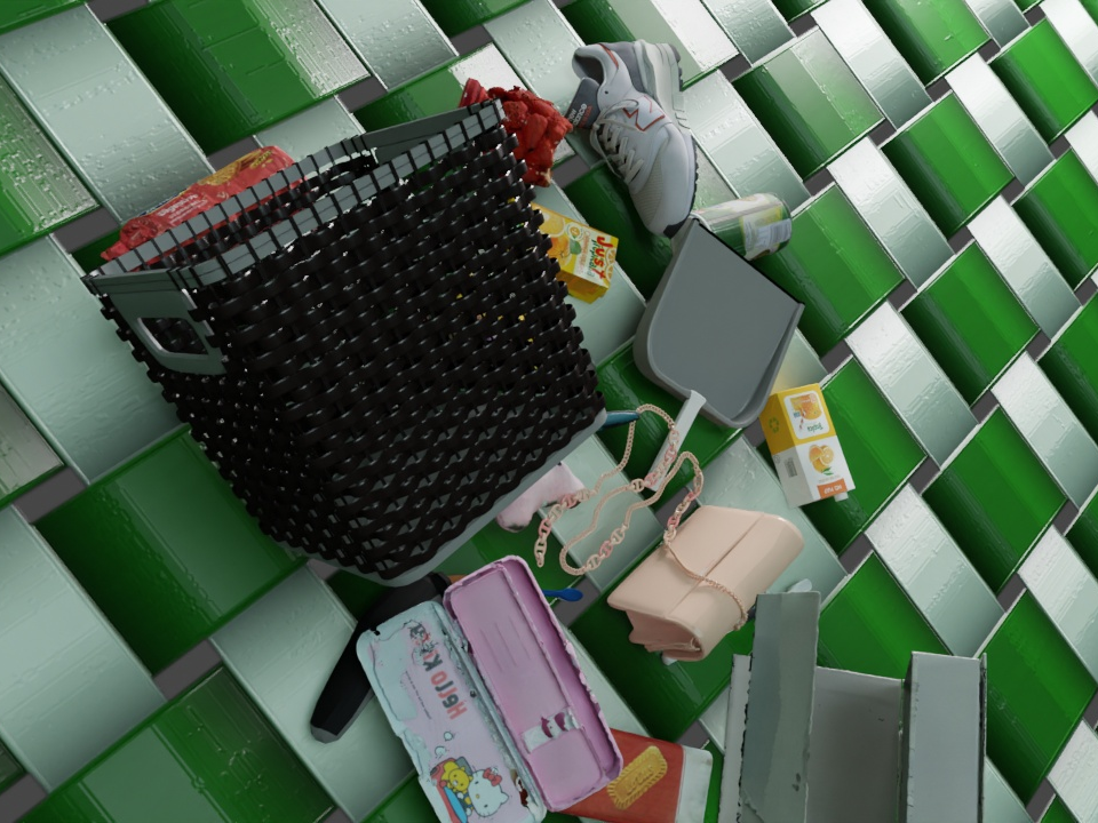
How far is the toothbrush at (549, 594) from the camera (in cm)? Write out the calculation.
Opposite edges: (446, 579), (583, 595)
Physical span parallel to the image plane ≈ 12.1 cm
Span in the image = √((583 - 446)² + (595 - 579)²) = 138 px
Focal length ≈ 1050 px
Distance = focal length × physical span / span in the image = 1050 × 12.1 / 138 = 92.1 cm
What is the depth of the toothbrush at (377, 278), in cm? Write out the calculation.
Opposite edges: (314, 272), (425, 271)
Physical span parallel to the image plane ≈ 9.9 cm
Span in the image = √((425 - 314)² + (272 - 271)²) = 111 px
Distance = focal length × physical span / span in the image = 1050 × 9.9 / 111 = 93.6 cm
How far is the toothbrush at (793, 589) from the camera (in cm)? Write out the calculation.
Opposite edges: (661, 661), (811, 582)
Physical span parallel to the image plane ≈ 16.3 cm
Span in the image = √((811 - 661)² + (661 - 582)²) = 170 px
Distance = focal length × physical span / span in the image = 1050 × 16.3 / 170 = 100.7 cm
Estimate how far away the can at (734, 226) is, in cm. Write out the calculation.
Opposite edges: (688, 216), (792, 229)
Physical span parallel to the image plane ≈ 11.1 cm
Span in the image = √((792 - 688)² + (229 - 216)²) = 105 px
Distance = focal length × physical span / span in the image = 1050 × 11.1 / 105 = 111.0 cm
